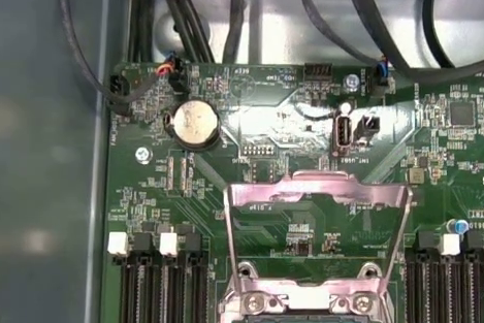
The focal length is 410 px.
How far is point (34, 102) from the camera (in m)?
0.133
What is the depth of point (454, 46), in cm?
20.7
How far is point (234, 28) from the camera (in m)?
0.205
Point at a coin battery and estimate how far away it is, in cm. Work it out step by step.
Pixel: (195, 122)
Opposite edges: (177, 106), (215, 144)
Size in pixels = √((215 - 177)² + (144 - 106)²) = 54 px
Actual size ≈ 2.3 cm
Distance from the camera = focal length · actual size / size in pixels = 410 · 2.3 / 54 = 17.5 cm
